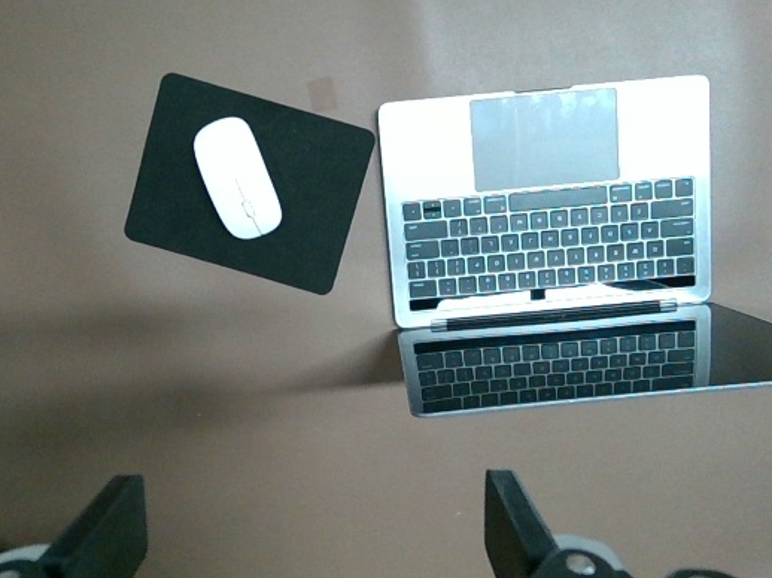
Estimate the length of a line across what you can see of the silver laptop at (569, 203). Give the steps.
Physical span ~ 30.0 cm
Endpoints: (387, 219), (708, 192)
Span in pixels = sqrt((708 - 387)**2 + (219 - 192)**2) = 322 px
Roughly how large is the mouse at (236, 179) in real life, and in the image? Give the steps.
Physical span ~ 11.2 cm
Endpoints: (214, 121), (259, 236)
Span in pixels = sqrt((259 - 214)**2 + (236 - 121)**2) = 123 px
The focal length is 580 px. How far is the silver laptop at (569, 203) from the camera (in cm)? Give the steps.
Distance = focal length * physical span / span in pixels = 580 * 30.0 / 322 = 54.0 cm
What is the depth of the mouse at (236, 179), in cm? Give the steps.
Distance = focal length * physical span / span in pixels = 580 * 11.2 / 123 = 52.8 cm
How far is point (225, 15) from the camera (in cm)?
52.4
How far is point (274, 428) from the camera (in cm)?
57.5
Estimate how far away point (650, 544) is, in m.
0.59
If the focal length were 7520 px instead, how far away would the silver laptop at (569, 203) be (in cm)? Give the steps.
Distance = focal length * physical span / span in pixels = 7520 * 30.0 / 322 = 700.6 cm
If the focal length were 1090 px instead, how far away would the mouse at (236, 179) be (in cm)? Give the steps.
Distance = focal length * physical span / span in pixels = 1090 * 11.2 / 123 = 99.3 cm
